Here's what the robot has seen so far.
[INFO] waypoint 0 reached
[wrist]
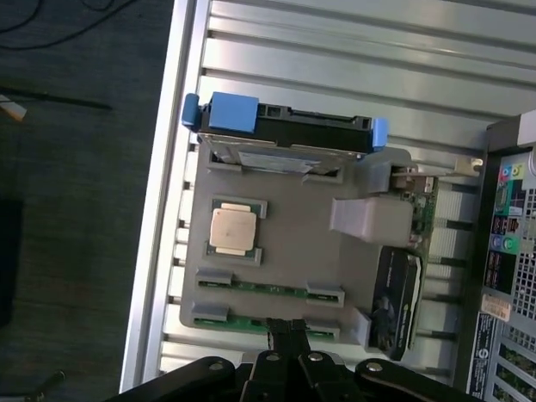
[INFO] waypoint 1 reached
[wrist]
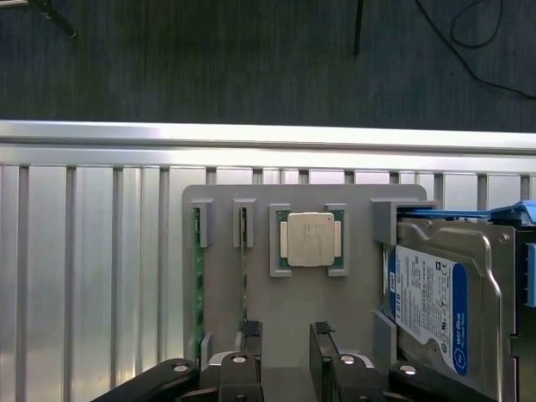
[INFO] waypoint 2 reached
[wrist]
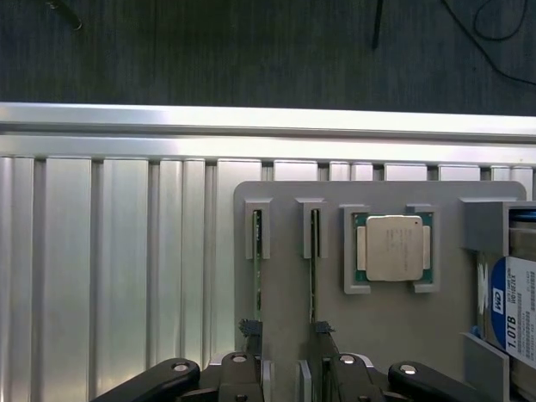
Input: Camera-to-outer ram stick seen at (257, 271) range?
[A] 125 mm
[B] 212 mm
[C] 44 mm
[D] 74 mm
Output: [B]
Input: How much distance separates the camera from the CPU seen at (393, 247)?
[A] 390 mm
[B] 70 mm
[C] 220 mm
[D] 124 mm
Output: [C]
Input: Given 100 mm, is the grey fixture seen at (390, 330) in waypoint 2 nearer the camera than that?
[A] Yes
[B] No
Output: [B]
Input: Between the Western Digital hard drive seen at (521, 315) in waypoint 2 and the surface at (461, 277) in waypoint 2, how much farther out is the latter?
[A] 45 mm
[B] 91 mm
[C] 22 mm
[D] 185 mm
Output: [A]
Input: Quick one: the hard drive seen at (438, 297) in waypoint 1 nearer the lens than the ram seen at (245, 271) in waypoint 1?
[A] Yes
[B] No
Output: [A]
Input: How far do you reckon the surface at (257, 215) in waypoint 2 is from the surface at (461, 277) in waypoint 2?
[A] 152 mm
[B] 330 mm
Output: [A]
